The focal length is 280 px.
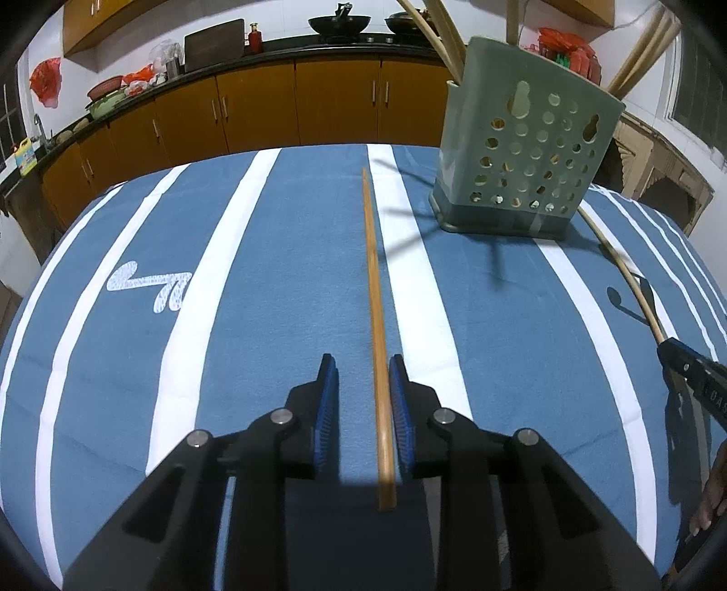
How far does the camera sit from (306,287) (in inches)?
6.27

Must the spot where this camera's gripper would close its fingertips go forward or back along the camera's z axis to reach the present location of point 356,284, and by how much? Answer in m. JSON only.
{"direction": "forward", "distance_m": 0.031}

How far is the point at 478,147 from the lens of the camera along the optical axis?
0.15 m

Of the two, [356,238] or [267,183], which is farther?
[267,183]

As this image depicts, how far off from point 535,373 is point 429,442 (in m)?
0.09

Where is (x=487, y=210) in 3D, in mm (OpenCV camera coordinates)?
(92, -64, 184)

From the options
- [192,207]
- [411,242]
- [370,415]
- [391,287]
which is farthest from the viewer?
[192,207]

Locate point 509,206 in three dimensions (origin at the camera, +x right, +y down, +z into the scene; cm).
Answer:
(11.0, -6.7, 18.1)

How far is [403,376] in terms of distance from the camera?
0.10 metres

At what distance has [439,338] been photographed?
0.14 metres

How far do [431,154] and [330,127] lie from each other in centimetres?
108.3

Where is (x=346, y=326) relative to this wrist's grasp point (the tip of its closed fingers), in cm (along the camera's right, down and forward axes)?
(-0.8, -2.0, 1.3)

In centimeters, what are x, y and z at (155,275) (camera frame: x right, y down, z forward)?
(-15.3, -1.5, 16.4)

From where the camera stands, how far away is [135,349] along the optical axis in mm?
126

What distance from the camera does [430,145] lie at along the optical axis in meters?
1.23

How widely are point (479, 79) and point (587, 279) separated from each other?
0.17m

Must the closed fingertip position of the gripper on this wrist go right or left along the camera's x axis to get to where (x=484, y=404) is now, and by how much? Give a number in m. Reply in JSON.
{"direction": "right", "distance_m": 0.058}

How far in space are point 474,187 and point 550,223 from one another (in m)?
0.09

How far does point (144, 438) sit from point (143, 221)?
0.711 feet

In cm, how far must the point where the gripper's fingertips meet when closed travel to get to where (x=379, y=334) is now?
2.0

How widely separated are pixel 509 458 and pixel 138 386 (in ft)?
0.57

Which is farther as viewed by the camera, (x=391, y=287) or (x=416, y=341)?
(x=391, y=287)

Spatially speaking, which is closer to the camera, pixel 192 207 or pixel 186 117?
pixel 192 207

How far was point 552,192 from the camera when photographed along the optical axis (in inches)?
6.63

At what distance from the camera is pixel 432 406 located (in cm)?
8.4

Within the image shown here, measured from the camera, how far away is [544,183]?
0.16 metres

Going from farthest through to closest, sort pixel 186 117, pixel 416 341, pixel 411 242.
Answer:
pixel 186 117
pixel 411 242
pixel 416 341
